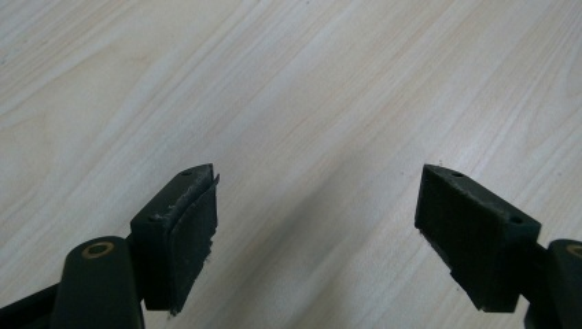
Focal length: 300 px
### I'd like the distance from the camera to the point at (277, 240).
About 0.135 meters.

### Could you figure out which of the point at (563, 207) and the point at (165, 292) is farther away?
the point at (563, 207)

### Looking at this photo, what's the depth of the point at (139, 178)?
The depth is 0.135 meters.

### From the camera, how far is the point at (41, 89)?
Looks like 0.138 meters.

### Depth estimate for the point at (497, 69), please.
0.156 meters or so.

### Compute the depth of the point at (62, 45) in camera coordinates.
Its depth is about 0.142 meters.

